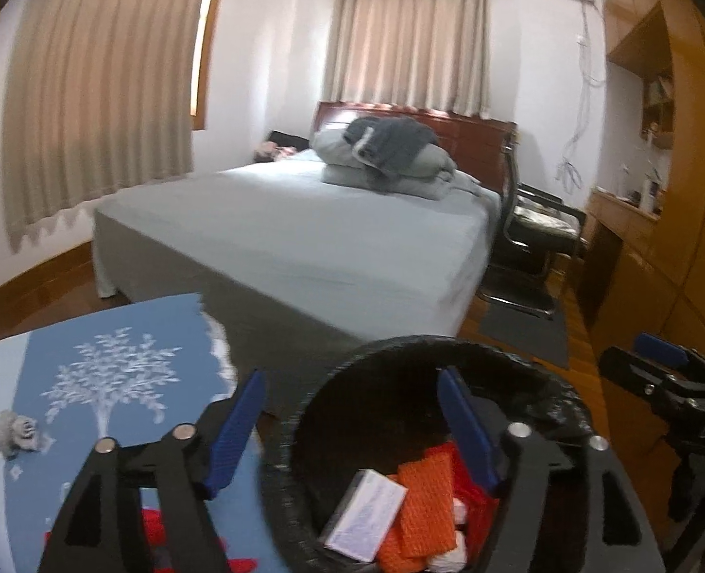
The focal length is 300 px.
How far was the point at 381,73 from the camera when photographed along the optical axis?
2005mm

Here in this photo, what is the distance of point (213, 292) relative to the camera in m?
0.67

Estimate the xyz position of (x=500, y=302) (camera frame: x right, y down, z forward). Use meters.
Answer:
(0.800, 0.084, 1.465)

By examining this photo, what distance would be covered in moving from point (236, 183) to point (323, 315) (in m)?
1.16

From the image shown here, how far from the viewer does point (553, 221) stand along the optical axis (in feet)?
4.35

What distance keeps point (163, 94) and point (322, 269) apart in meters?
2.04

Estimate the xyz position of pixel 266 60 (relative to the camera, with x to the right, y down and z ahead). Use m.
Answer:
(-0.833, -2.227, 2.211)

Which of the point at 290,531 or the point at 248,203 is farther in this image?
the point at 248,203

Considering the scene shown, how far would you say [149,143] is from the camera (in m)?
1.55

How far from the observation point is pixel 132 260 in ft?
3.10

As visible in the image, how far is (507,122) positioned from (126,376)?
2.47m

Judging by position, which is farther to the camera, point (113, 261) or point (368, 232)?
point (113, 261)

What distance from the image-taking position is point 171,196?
1126 millimetres

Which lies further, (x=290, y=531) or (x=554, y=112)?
(x=554, y=112)

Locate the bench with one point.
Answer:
[21,399]

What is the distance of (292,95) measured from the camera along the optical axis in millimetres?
2537

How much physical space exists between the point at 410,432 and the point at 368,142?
1257mm

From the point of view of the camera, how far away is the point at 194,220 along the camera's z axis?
86.3cm
